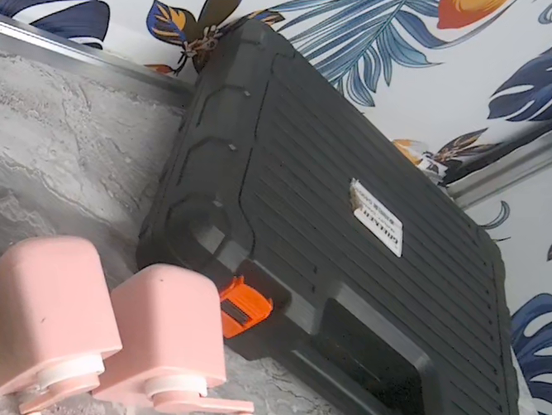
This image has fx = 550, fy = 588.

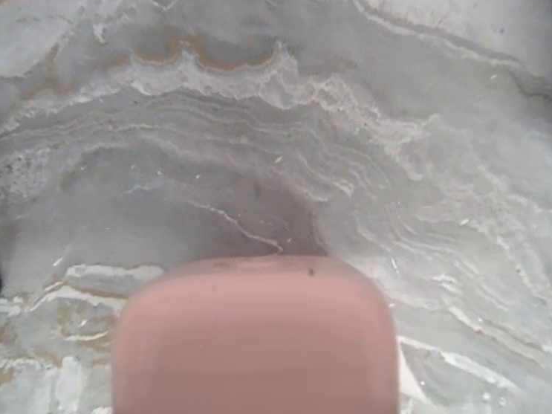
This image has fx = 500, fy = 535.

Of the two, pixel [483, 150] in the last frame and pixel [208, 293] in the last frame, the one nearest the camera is pixel [208, 293] in the last frame.
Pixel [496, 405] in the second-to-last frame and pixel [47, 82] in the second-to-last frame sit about 443 mm from each other.
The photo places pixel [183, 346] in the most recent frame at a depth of 89 mm.
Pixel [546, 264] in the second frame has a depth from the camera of 164 mm.
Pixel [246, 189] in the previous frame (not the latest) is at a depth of 415 mm.
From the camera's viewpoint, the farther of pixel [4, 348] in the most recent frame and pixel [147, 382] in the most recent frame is pixel [4, 348] in the most recent frame.
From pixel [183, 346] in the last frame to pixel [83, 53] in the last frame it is 120 mm.
